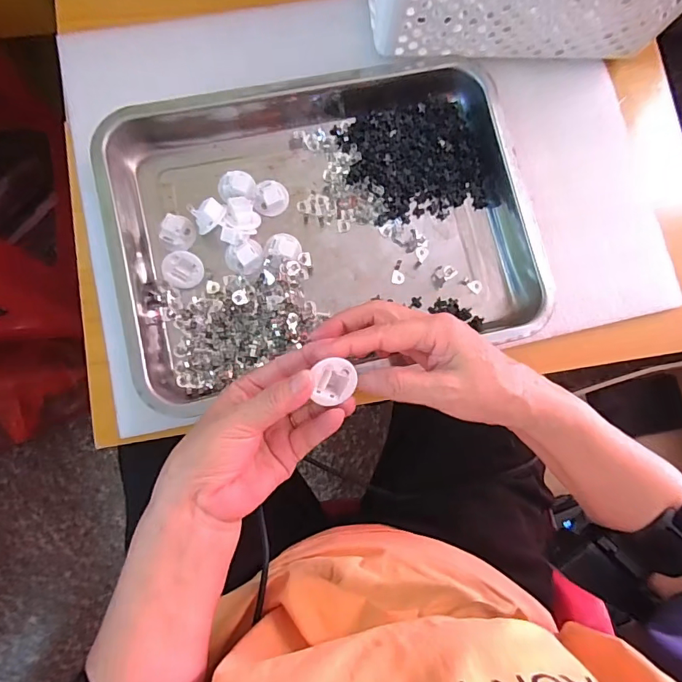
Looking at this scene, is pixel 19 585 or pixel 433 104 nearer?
pixel 433 104

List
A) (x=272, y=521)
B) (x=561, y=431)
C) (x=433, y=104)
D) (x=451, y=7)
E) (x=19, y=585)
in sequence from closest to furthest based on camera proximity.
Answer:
1. (x=561, y=431)
2. (x=451, y=7)
3. (x=433, y=104)
4. (x=272, y=521)
5. (x=19, y=585)

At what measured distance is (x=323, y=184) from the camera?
430 mm

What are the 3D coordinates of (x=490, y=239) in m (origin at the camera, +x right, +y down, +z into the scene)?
(0.148, -0.101, 0.434)

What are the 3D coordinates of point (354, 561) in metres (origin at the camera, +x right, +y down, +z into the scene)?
(0.012, 0.195, 0.388)

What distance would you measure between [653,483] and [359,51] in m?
0.49

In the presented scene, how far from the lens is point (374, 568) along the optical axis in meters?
0.38

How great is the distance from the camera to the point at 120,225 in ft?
1.29

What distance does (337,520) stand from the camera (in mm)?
541

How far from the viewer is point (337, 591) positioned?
1.143 feet

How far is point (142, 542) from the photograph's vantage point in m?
0.28

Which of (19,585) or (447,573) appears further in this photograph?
(19,585)

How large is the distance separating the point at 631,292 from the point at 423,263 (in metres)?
0.21

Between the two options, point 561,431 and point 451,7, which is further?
point 451,7

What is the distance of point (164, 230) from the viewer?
404 millimetres

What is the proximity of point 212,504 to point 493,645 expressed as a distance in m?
0.18

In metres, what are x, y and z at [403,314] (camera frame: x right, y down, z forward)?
(0.046, -0.020, 0.323)

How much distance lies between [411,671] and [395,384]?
16.0cm

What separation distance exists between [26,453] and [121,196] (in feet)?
3.15

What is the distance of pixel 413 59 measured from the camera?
451 millimetres

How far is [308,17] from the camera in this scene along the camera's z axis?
0.46 m

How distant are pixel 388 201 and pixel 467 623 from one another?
34.9cm

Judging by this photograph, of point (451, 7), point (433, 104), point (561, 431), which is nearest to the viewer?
point (561, 431)
